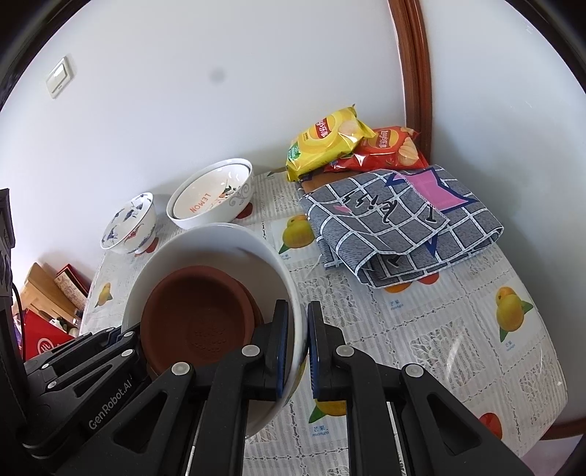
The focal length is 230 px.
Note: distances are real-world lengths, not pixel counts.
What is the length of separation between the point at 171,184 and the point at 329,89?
0.449 m

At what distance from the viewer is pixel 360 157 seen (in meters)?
0.386

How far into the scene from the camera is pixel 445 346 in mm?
198

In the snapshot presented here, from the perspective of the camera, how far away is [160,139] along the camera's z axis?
1.348 feet

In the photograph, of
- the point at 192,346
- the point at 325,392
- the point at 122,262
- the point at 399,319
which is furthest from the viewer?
the point at 122,262

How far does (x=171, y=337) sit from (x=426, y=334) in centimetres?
25.0

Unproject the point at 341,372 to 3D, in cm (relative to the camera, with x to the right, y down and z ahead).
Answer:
(1.5, 4.3, 6.9)

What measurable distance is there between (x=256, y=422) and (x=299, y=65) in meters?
0.552

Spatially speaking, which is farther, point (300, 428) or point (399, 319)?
point (399, 319)

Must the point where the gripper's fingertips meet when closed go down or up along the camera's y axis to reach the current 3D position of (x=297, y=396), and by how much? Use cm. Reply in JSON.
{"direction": "down", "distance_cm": 12.4}

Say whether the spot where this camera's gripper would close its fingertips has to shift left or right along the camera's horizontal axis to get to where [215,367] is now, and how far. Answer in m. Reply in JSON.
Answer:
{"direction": "left", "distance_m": 0.031}

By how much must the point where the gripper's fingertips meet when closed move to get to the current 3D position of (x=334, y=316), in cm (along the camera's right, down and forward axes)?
(4.4, 4.5, 13.3)

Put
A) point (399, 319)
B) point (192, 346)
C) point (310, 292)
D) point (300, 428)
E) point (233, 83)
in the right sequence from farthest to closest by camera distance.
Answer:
point (233, 83) > point (310, 292) > point (399, 319) > point (300, 428) > point (192, 346)

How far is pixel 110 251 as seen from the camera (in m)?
0.502

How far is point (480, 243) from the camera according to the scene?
237mm

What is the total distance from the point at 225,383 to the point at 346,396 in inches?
1.58

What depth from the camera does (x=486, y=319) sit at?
19.7 centimetres

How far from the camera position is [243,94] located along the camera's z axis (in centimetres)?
39.3

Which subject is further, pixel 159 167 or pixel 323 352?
pixel 159 167

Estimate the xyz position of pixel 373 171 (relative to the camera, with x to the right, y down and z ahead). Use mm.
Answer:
(127, -132, 351)

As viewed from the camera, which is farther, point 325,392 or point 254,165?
point 254,165

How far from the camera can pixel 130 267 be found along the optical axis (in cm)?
42.5

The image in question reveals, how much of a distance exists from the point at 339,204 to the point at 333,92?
0.314 m

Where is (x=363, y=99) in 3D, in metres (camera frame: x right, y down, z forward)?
(0.160, -0.365, 0.444)

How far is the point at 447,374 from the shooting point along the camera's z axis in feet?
0.586

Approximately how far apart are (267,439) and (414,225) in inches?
12.79

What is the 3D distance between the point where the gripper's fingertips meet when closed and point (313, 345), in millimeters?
48
